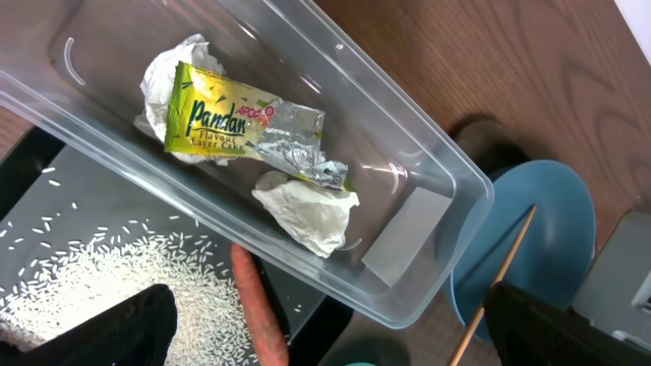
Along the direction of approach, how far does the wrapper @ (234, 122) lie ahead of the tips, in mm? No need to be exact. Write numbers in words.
One hundred fifty-five millimetres.

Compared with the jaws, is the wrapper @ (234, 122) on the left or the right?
Left.

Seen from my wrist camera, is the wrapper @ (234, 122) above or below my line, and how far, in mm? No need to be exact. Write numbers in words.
Nine millimetres up.

